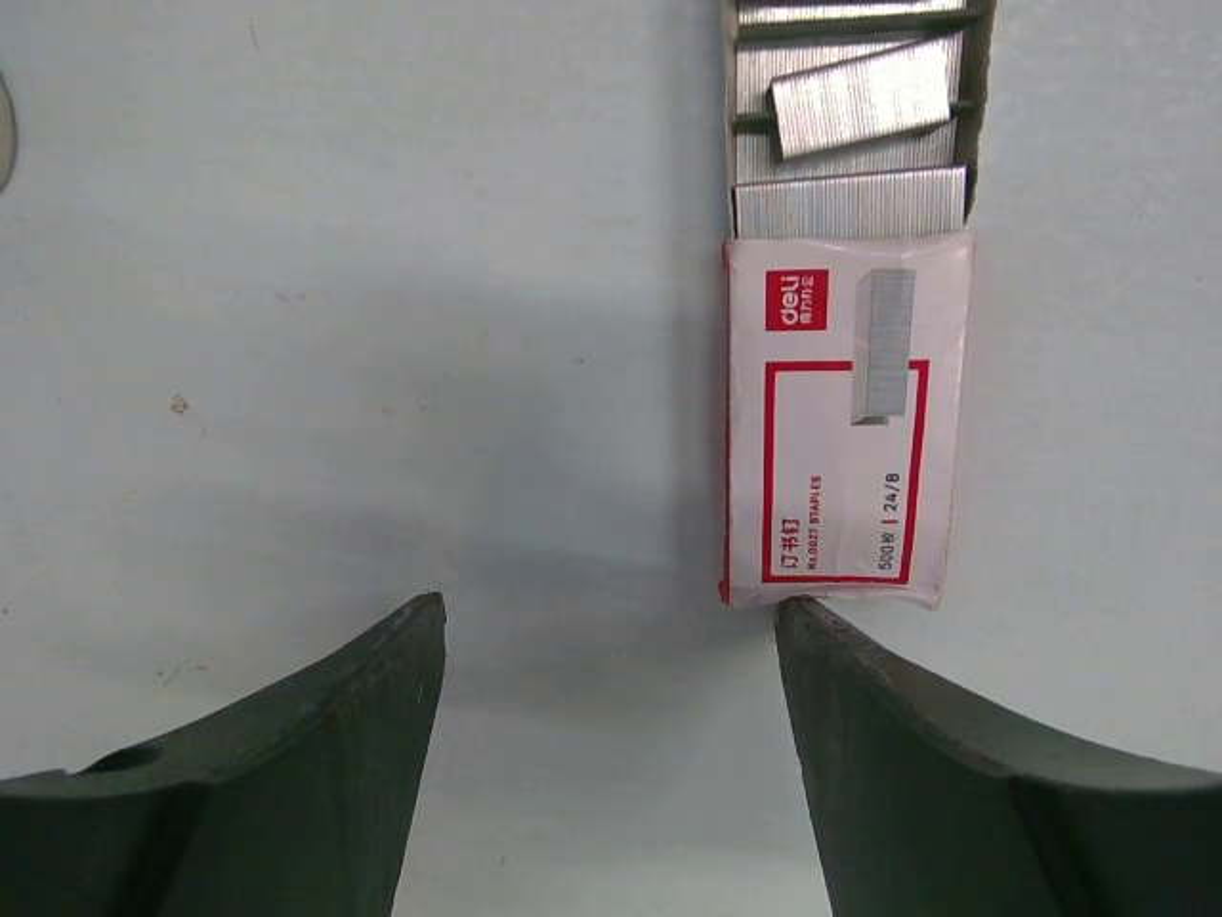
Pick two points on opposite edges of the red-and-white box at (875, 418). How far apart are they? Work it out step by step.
Actual span ≈ 3.8 cm
Edge pixels: (728, 417), (957, 420)
Span in pixels = √((957 - 728)² + (420 - 417)²) = 229 px
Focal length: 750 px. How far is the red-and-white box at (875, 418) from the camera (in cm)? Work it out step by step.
Depth = focal length · actual span / span in pixels = 750 · 3.8 / 229 = 12.4 cm
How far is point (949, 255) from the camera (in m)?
0.114
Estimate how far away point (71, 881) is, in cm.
5.4
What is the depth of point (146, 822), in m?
0.057
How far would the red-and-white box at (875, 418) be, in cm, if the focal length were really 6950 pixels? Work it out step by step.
Depth = focal length · actual span / span in pixels = 6950 · 3.8 / 229 = 115.3 cm
